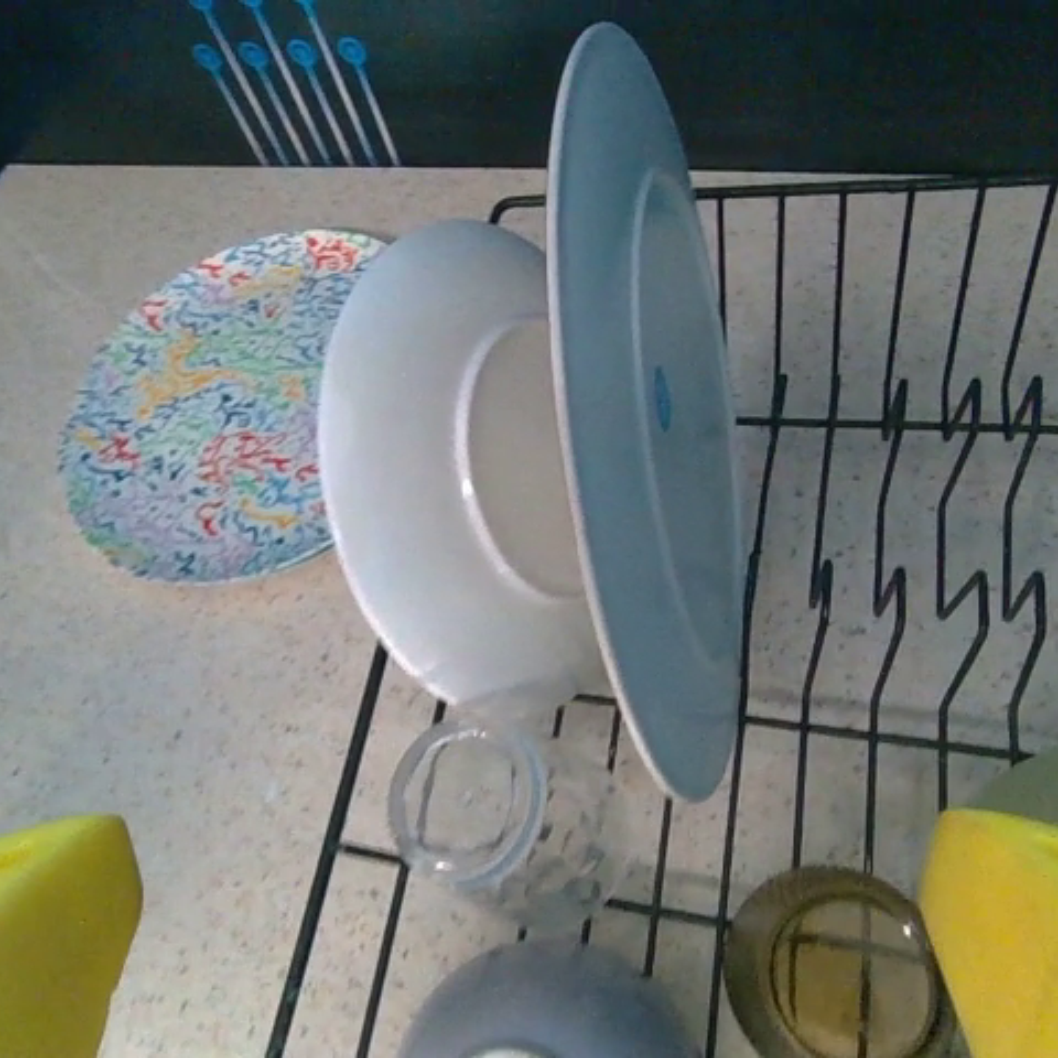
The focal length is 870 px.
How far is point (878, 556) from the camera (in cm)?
39.2
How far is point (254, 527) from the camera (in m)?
0.473
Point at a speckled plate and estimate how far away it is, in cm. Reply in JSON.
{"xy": [190, 472], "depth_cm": 50.3}
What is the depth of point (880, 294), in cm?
45.9
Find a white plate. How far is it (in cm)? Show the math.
Location: (439, 441)
Opposite edges: (413, 235), (480, 702)
Size in pixels = √((480 − 413)² + (702 − 235)²) = 472 px
True size ≈ 17.1 cm
Distance = focal length × true size / size in pixels = 870 × 17.1 / 472 = 31.5 cm
